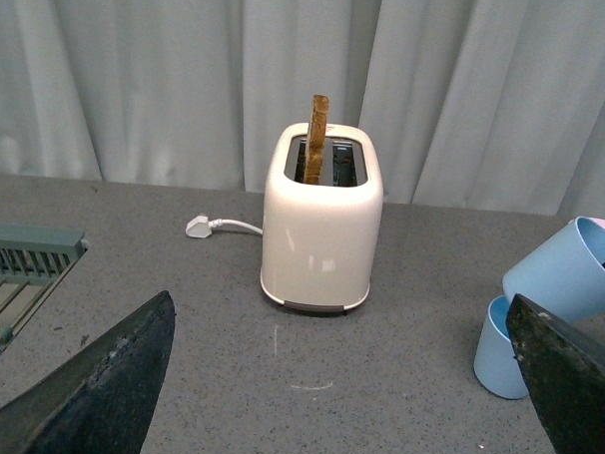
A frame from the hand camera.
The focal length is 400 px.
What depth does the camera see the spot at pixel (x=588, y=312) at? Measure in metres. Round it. It's about 0.33 metres away.
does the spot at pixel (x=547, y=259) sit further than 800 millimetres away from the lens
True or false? false
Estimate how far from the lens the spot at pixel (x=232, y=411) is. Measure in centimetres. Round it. Approximately 37 centimetres.
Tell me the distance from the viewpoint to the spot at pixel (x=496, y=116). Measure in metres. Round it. 0.63 metres from the camera.
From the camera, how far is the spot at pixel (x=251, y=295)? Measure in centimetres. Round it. The depth is 50 centimetres.
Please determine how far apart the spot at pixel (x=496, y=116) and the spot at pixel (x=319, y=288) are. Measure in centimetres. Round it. My estimate is 42 centimetres.
